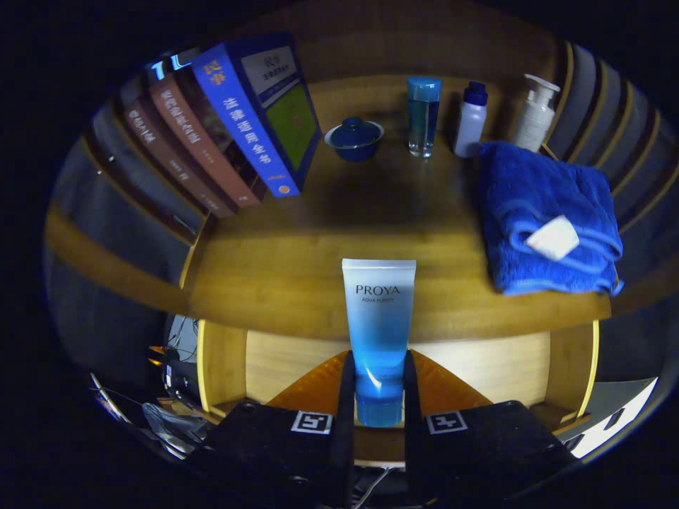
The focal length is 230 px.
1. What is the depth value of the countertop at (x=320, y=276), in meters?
The camera is 0.238 m from the countertop at (x=320, y=276).
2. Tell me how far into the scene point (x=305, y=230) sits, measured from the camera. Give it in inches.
Estimated at 10.6 in.
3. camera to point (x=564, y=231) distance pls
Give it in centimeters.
Depth: 12.1 cm.
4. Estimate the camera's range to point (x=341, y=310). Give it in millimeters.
Approximately 217 mm.
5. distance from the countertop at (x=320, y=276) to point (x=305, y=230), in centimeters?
Close to 6.8 cm.
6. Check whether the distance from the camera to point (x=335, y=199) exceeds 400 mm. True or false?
False
